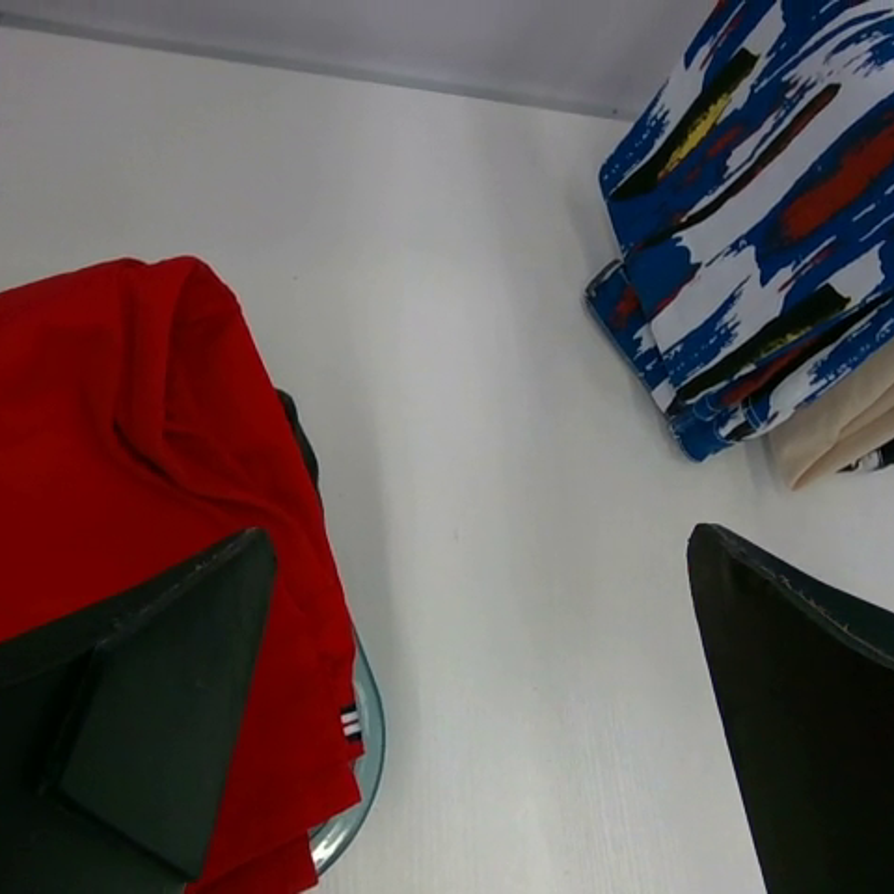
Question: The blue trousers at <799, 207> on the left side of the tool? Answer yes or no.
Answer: no

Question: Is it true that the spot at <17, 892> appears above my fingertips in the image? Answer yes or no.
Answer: no

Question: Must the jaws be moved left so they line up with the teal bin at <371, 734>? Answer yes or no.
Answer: yes

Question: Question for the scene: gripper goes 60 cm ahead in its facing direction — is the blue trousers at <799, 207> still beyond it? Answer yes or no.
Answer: no

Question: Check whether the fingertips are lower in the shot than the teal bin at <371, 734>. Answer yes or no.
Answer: no

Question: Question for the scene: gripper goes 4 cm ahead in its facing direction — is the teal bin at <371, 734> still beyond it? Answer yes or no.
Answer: yes

